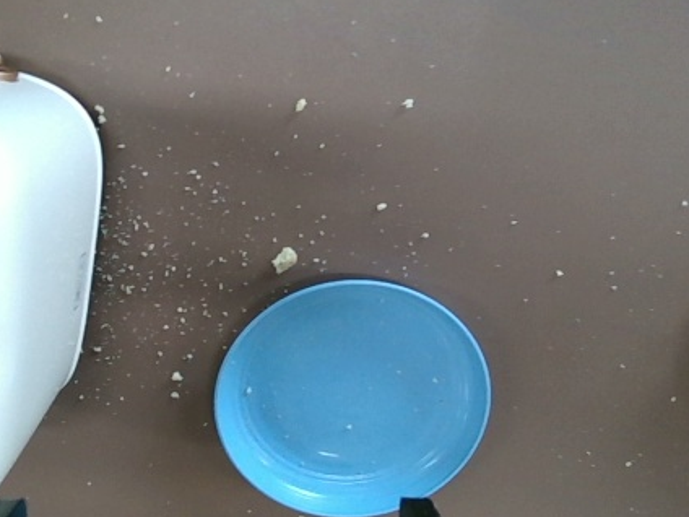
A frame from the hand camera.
Question: State whether the gripper appears to the left or right of the blue plate at (353,395) in the photo. Return JSON.
Answer: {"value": "left"}

Question: Would advancing the gripper 13 cm along its pointing direction carry the fingertips beyond the point level with the blue plate at (353,395)? Return JSON.
Answer: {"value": false}

